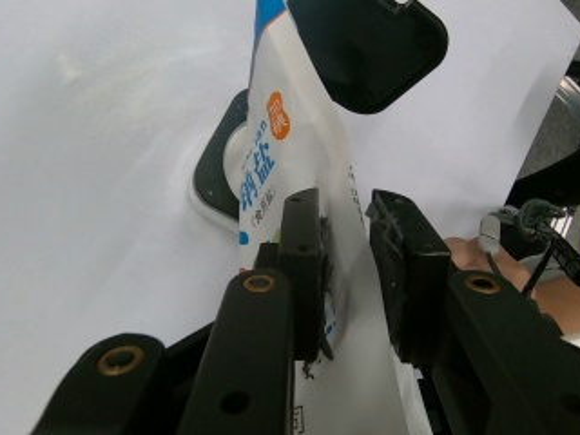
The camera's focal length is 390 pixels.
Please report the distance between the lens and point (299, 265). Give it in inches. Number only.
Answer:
3
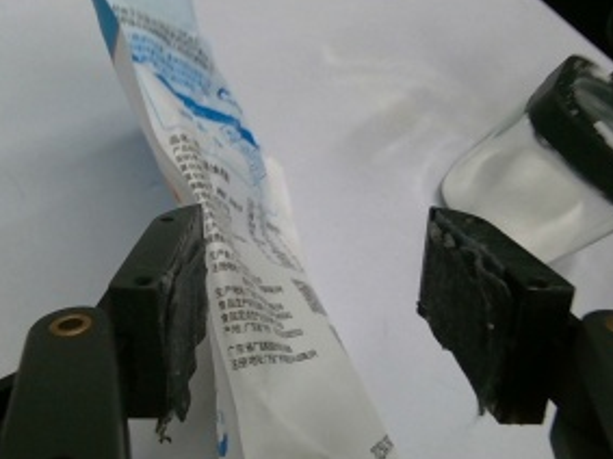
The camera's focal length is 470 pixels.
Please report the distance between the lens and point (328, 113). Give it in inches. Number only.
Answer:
11
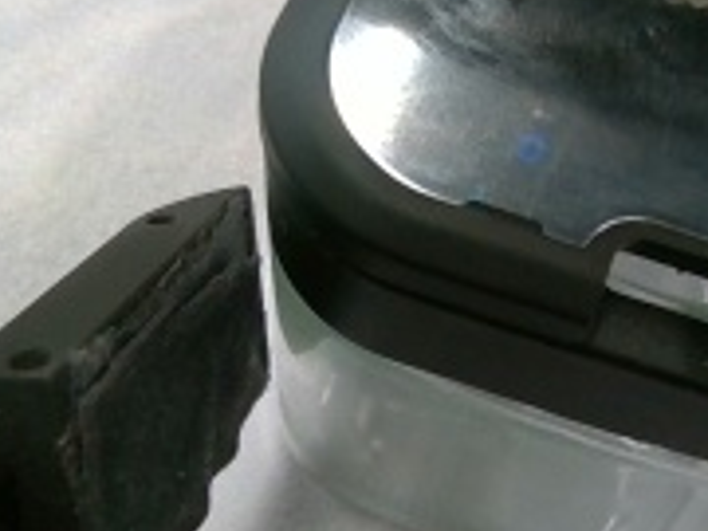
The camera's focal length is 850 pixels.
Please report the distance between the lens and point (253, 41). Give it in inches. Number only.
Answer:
7
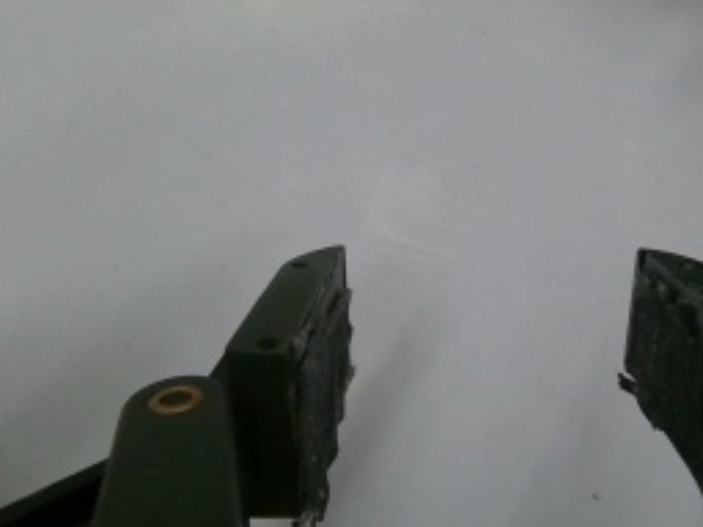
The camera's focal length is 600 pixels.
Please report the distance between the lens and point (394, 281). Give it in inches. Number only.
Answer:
6
